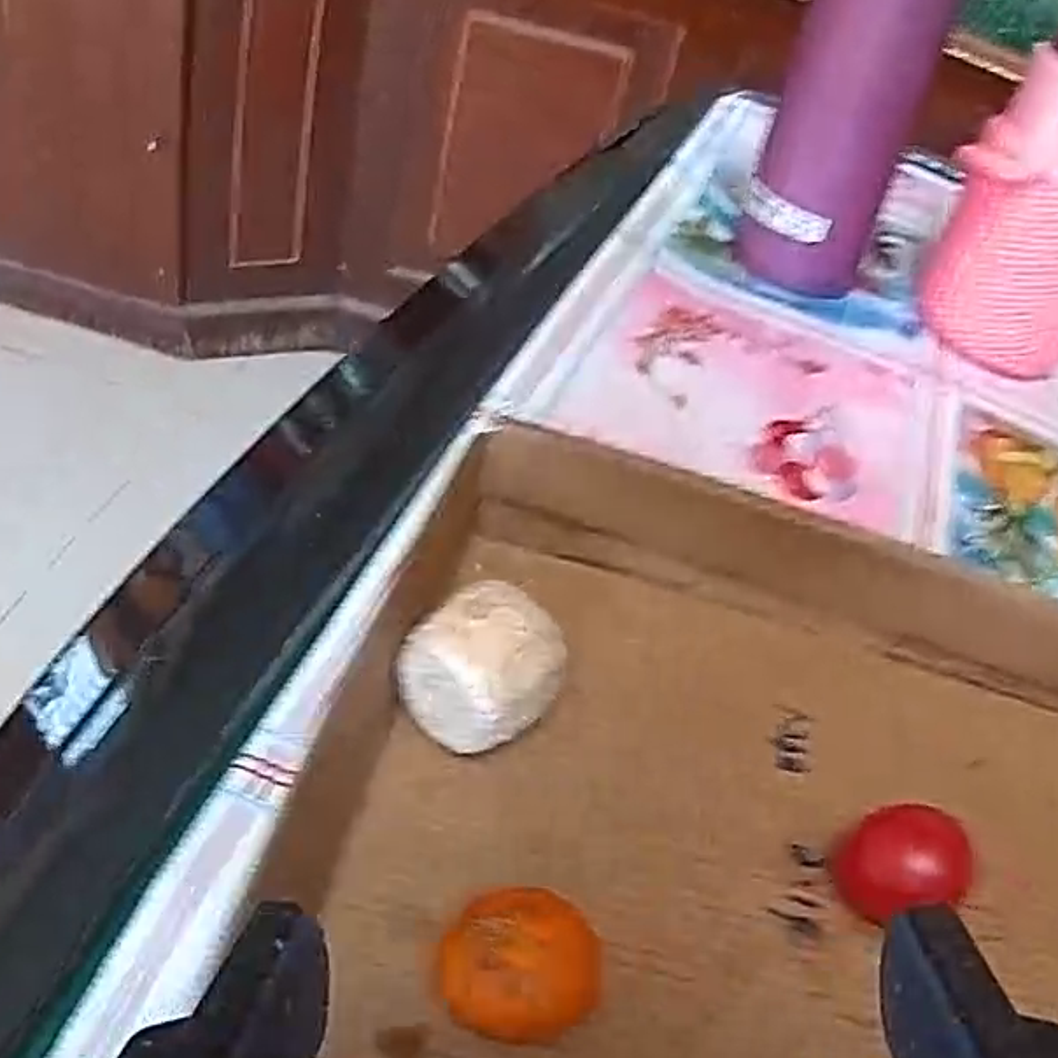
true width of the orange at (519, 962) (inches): 1.3
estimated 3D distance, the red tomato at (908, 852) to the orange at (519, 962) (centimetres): 9.5
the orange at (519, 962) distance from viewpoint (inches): 7.9
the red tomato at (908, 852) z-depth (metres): 0.239
